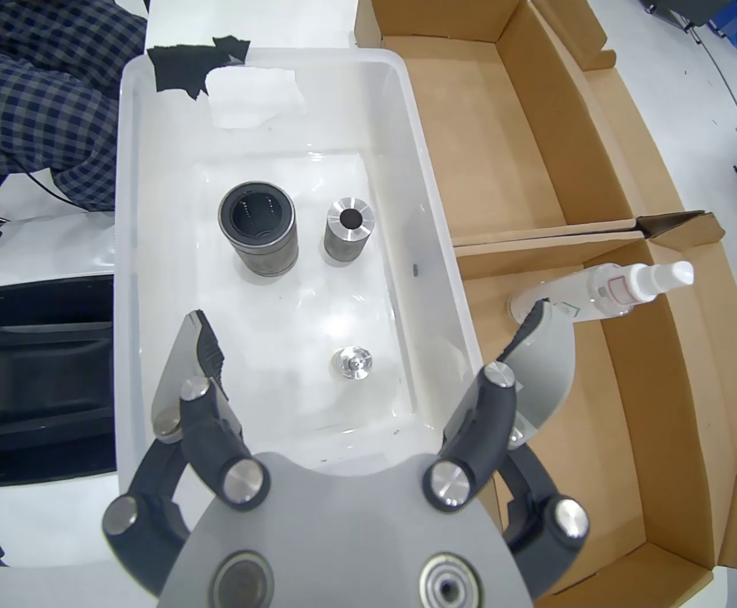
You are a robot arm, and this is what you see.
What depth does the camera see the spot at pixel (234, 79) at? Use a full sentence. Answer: Seen from the camera, the spot at pixel (234, 79) lies at a depth of 19.2cm.
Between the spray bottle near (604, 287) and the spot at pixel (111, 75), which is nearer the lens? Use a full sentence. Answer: Comparing the spot at pixel (111, 75) with the spray bottle near (604, 287), the nearer to the camera is the spray bottle near (604, 287).
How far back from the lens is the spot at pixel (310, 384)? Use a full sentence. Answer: In this image, the depth of the spot at pixel (310, 384) is roughly 23.6cm.
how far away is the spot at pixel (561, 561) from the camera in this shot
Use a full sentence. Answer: From where the picture was taken, the spot at pixel (561, 561) is about 5.6cm away.
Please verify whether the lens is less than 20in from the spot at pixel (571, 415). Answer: yes
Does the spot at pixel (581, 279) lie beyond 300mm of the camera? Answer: no
